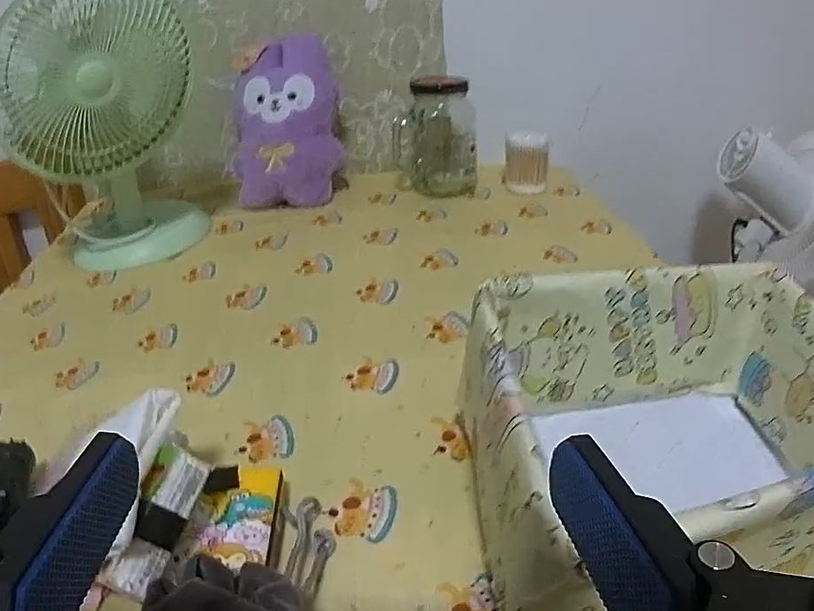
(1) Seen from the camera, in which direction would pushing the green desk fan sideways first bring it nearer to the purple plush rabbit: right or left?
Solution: right
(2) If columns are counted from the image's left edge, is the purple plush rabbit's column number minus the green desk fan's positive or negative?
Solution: positive
